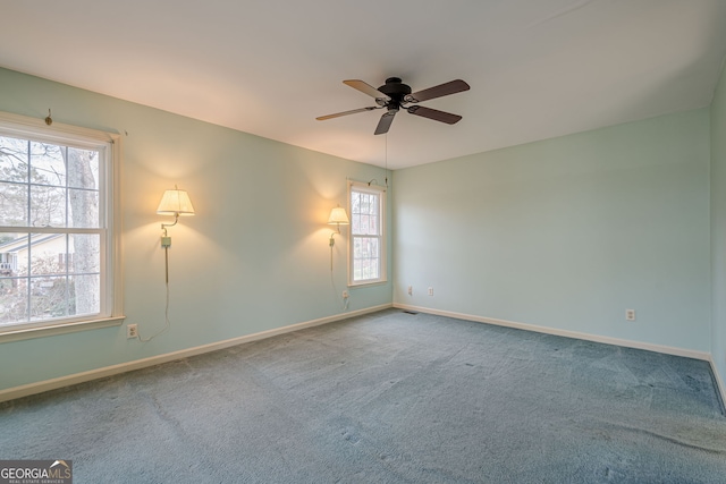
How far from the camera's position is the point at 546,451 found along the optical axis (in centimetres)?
185

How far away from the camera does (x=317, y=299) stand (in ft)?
15.1

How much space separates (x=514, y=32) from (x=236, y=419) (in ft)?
10.3

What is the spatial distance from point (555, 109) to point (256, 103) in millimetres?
2926

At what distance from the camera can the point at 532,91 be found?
9.27ft

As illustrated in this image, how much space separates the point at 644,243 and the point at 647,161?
884 millimetres

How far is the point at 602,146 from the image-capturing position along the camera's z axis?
3748mm

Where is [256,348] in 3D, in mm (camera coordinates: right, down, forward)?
(-1188, 1194, 3623)

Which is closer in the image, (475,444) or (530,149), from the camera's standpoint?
(475,444)

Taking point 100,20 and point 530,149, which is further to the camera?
point 530,149

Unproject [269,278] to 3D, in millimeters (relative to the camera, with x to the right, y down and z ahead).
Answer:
(-1176, 456, 4066)

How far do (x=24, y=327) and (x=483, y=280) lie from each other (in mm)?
4941

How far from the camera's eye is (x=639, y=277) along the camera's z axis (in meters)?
3.54

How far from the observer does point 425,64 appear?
2.41 m

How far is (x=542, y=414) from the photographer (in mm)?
2246

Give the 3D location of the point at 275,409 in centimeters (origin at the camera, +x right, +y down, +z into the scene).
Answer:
(-63, 121, 233)

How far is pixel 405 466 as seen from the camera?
1.74m

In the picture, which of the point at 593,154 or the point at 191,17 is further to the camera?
the point at 593,154

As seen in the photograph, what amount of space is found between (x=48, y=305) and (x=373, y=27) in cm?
335

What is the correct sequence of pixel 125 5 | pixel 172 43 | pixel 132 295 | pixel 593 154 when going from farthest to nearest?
pixel 593 154, pixel 132 295, pixel 172 43, pixel 125 5

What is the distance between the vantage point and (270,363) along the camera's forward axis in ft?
10.5

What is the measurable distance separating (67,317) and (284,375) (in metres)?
1.89

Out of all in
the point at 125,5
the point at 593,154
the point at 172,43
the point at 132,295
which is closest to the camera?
the point at 125,5
